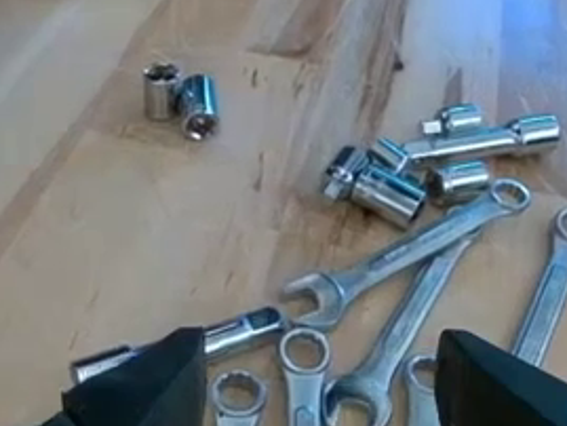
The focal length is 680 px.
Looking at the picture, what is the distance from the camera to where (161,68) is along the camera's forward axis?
1.025 ft

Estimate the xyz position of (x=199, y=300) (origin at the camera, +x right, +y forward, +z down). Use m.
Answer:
(-0.030, 0.242, 0.031)

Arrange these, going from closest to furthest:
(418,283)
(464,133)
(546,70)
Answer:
(418,283) → (464,133) → (546,70)

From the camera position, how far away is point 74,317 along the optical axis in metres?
0.231

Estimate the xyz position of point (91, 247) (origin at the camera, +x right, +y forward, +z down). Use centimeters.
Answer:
(-7.3, 25.4, 1.3)

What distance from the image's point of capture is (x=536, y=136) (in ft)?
1.001

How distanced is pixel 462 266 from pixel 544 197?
5.9 cm

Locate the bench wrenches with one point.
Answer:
(416, 313)

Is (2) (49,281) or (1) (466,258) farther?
(1) (466,258)

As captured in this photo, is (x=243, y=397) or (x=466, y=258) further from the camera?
(x=466, y=258)

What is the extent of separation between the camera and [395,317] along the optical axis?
0.242 meters

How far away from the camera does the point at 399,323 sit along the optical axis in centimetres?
24.0

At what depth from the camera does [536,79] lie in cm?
35.8

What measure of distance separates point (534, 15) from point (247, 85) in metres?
0.182

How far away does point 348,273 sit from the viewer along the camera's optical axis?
0.251 m

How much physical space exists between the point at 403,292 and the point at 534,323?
47 millimetres

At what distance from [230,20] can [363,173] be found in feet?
0.470

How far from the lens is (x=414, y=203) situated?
0.878ft
